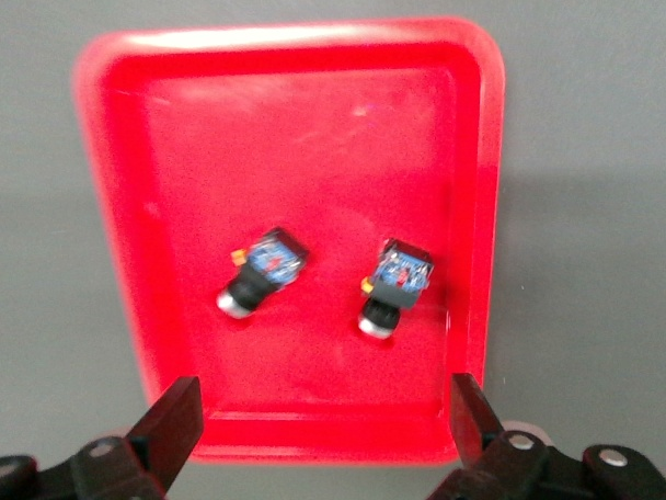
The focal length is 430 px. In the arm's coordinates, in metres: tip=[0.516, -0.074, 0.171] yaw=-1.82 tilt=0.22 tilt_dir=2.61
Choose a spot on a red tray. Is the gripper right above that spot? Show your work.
Red tray: pixel (330, 138)
Where the gripper would land: (353, 256)
Error right in the picture: about -0.015 m
Error up in the picture: about 0.090 m
Picture right, in the arm's axes = (cos(yaw), sin(yaw)) = (cos(-1.82), sin(-1.82)) = (-0.247, -0.969)
Picture up, in the arm's axes = (-sin(yaw), cos(yaw)) = (0.969, -0.247)
Move = error right * picture right + error up * picture up = -0.015 * (-0.247, -0.969) + 0.090 * (0.969, -0.247) = (0.091, -0.008) m
New position = tip + move = (0.516, -0.074) + (0.091, -0.008) = (0.607, -0.082) m
Distance to move = sqrt(0.091^2 + (-0.008)^2) = 0.091 m
Lined up (within 0.02 m)? 0.091 >= 0.02, so no
